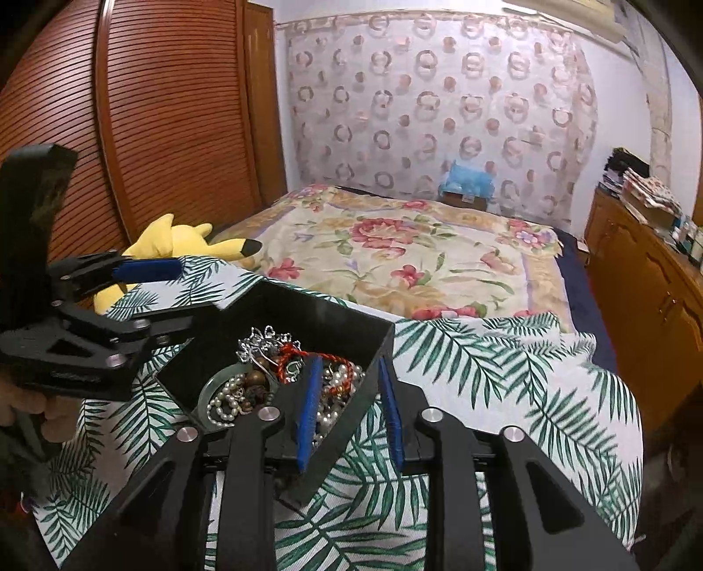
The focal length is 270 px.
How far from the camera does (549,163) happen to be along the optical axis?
127.9cm

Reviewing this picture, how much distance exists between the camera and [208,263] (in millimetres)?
375

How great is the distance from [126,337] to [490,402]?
0.237m

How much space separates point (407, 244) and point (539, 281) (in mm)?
500

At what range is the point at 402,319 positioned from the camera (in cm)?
26.1

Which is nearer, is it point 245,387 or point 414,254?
point 245,387

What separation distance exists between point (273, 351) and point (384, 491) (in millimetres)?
135

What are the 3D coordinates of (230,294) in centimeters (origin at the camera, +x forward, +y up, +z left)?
(31.0, 0.2, 14.6)

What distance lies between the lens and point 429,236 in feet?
3.301

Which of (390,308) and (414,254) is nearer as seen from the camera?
(390,308)

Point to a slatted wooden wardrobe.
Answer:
(132, 132)

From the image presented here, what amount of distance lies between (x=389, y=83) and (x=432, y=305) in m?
1.692

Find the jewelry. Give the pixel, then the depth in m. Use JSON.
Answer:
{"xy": [264, 378], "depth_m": 0.189}

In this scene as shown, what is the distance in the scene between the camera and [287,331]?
0.239m

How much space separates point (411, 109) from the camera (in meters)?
1.512

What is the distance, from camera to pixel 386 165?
6.056 feet

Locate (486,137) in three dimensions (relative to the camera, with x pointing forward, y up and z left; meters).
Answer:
(1.433, 1.075, -0.920)

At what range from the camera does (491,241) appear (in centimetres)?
96.7

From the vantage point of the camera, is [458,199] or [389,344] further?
[458,199]
